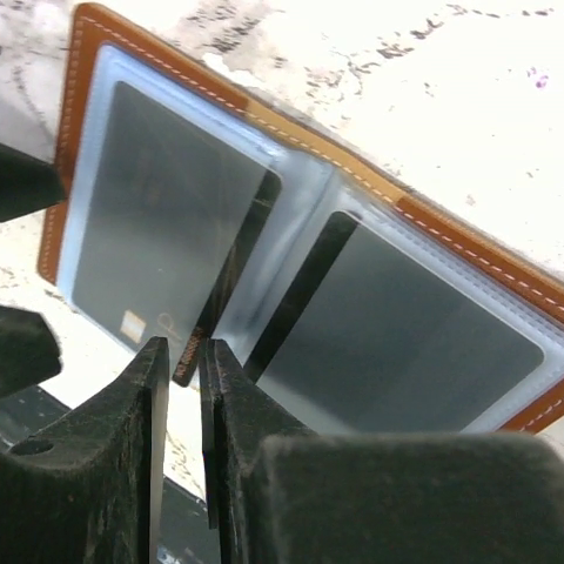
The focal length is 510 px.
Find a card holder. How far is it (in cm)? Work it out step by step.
Location: (232, 234)
Edge pixels: (57, 147), (547, 423)
Apparent size = √((547 − 57)² + (423 − 147)²) = 562 px
Real size ≈ 15.7 cm
Distance from the camera = focal length × real size ÷ apparent size = 510 × 15.7 ÷ 562 = 14.2 cm
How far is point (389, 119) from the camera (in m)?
0.112
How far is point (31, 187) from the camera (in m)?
0.152
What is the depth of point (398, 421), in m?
0.131
